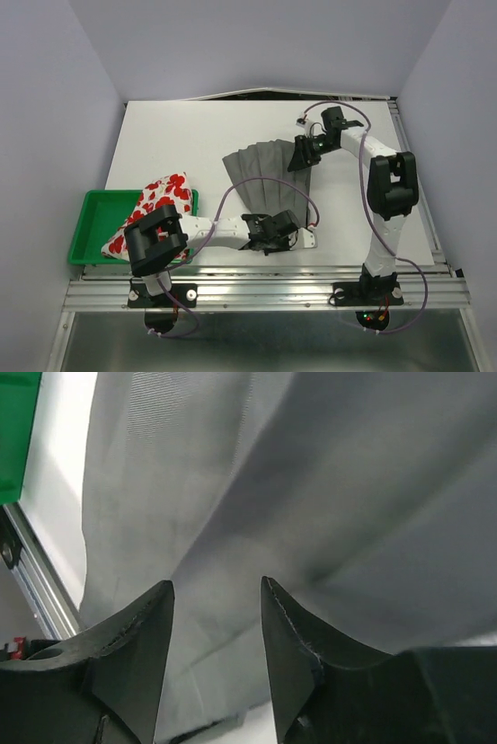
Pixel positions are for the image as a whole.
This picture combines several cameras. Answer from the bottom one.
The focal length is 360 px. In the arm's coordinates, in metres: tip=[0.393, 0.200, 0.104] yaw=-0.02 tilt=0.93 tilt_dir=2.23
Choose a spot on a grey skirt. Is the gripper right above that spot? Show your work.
Grey skirt: at (299, 457)
Where the gripper would land: (285, 560)
Offset right in the image ≈ 0.010 m
Offset up in the image ≈ 0.053 m
Image right, in the arm's axes = (cos(yaw), sin(yaw)) = (cos(-0.02), sin(-0.02)) = (1.000, -0.020)
Image up, in the arm's axes = (-sin(yaw), cos(yaw)) = (0.020, 1.000)
Move = offset right * image right + offset up * image up = 0.010 * (1.000, -0.020) + 0.053 * (0.020, 1.000) = (0.011, 0.053) m
Goal = tip + move = (0.393, 0.200) + (0.011, 0.053) = (0.404, 0.253) m
Length of the move = sqrt(0.011^2 + 0.053^2) = 0.054 m
Lined up (within 0.02 m)? 0.054 >= 0.02, so no
